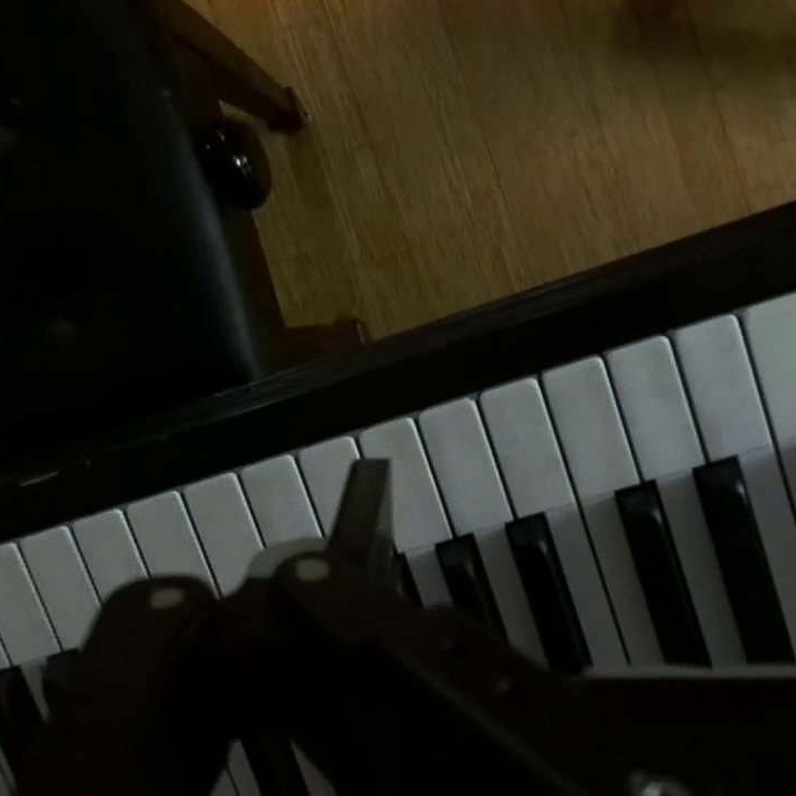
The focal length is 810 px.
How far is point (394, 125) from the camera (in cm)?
102.6
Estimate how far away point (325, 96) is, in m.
1.034
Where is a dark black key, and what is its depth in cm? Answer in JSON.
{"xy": [719, 479], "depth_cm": 28.1}
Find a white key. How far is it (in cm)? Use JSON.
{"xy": [513, 401], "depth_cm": 28.8}
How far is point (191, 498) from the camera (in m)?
0.307
